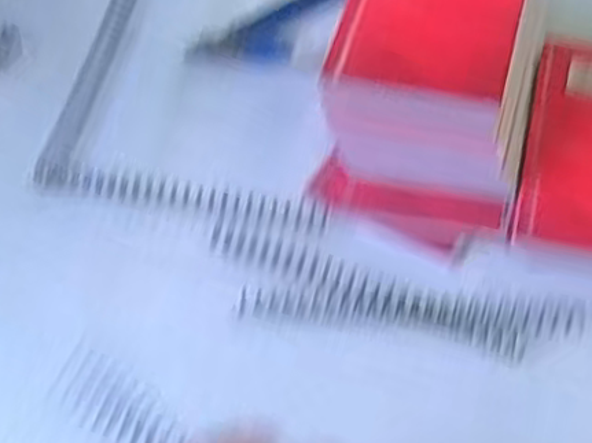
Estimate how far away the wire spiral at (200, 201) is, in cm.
43.7
